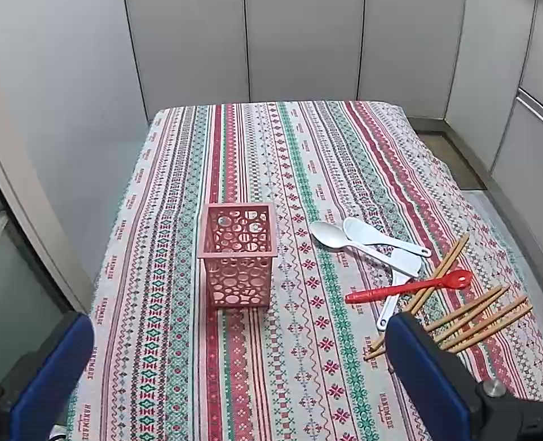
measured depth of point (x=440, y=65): 1.096 metres
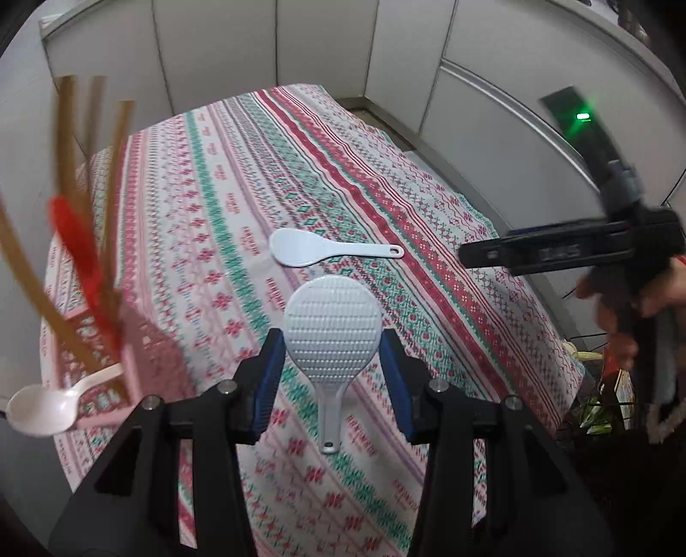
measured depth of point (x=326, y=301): 0.112 metres
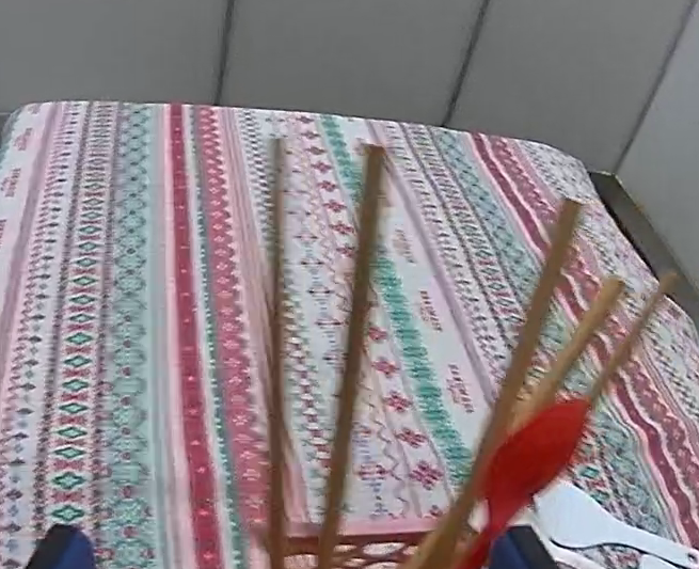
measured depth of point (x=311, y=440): 0.360 metres
